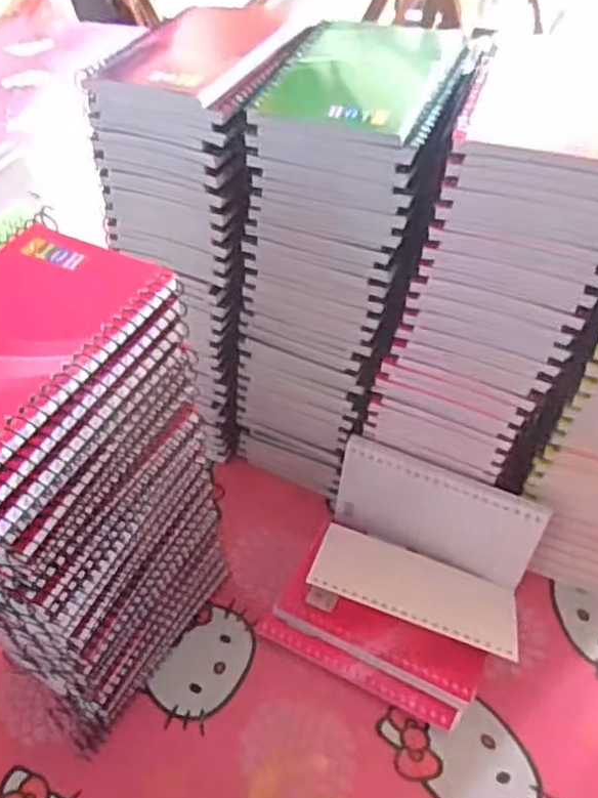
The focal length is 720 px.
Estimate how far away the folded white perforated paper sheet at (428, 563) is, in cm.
47.1
